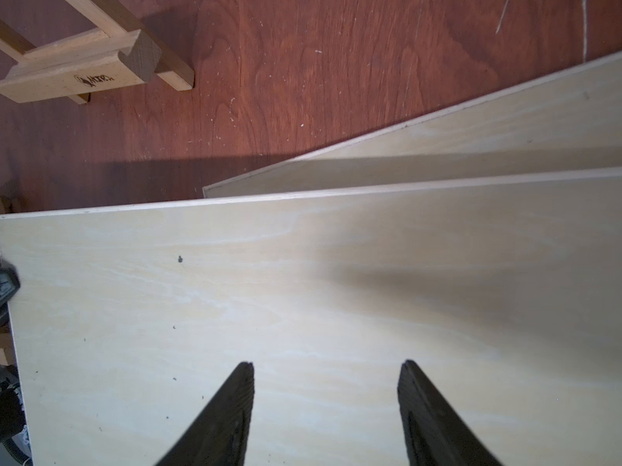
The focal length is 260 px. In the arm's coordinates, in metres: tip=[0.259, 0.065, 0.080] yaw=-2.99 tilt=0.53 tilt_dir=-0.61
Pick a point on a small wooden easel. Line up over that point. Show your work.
Small wooden easel: at (111, 57)
Where the gripper would land: (364, 324)
Offset right in the picture: about -0.156 m
Offset up in the picture: about 0.141 m
Picture right, in the arm's axes = (cos(yaw), sin(yaw)) = (cos(-2.99), sin(-2.99)) = (-0.989, -0.151)
Picture up, in the arm's axes = (-sin(yaw), cos(yaw)) = (0.151, -0.989)
Move = offset right * picture right + offset up * picture up = -0.156 * (-0.989, -0.151) + 0.141 * (0.151, -0.989) = (0.176, -0.116) m
Goal = tip + move = (0.259, 0.065) + (0.176, -0.116) = (0.435, -0.051) m
Length of the move = sqrt(0.176^2 + (-0.116)^2) = 0.211 m
Lined up before moving (within 0.02 m)? 0.211 >= 0.02, so no
